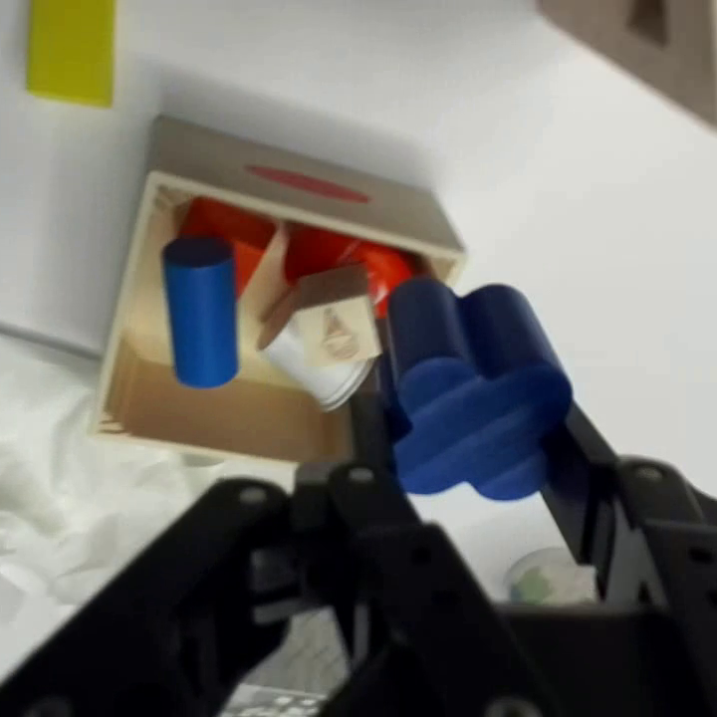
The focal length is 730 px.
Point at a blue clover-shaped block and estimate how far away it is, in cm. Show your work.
Position in the image: (481, 389)
Endpoints: (388, 383), (571, 397)
Apparent size = sqrt((571 - 388)**2 + (397 - 383)**2) = 184 px
True size ~ 3.7 cm
Depth = focal length * true size / apparent size = 730 * 3.7 / 184 = 14.7 cm
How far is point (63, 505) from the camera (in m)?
0.391
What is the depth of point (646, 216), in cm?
37.2
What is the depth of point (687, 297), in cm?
40.8
